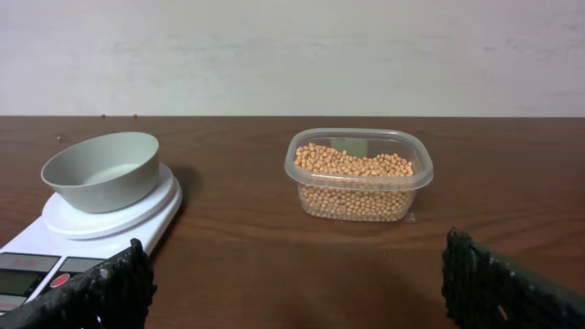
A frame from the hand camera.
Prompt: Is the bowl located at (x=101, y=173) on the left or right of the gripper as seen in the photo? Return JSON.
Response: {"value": "left"}

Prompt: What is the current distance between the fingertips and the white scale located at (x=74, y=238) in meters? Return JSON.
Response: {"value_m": 0.308}

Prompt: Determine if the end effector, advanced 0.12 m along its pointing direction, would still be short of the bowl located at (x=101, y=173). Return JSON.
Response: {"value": true}

